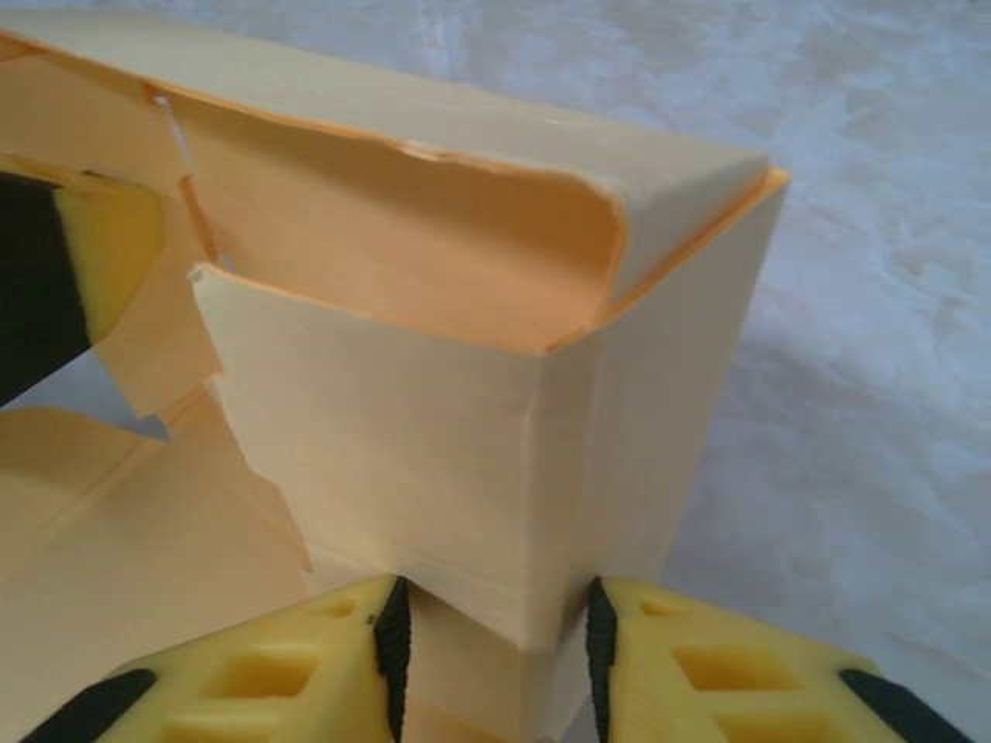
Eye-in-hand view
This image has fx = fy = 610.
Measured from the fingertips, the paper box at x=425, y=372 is 5 cm away.
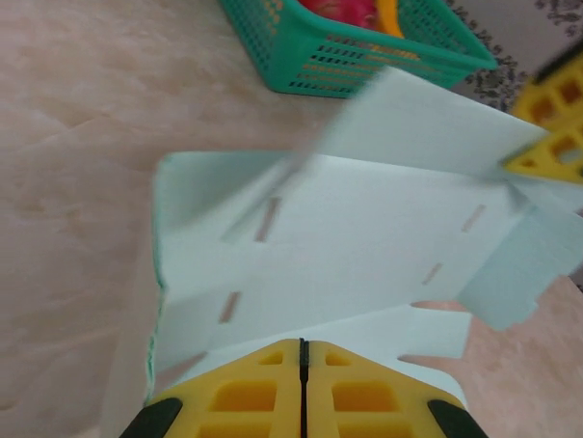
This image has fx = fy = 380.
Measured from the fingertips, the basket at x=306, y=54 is 33 cm away.
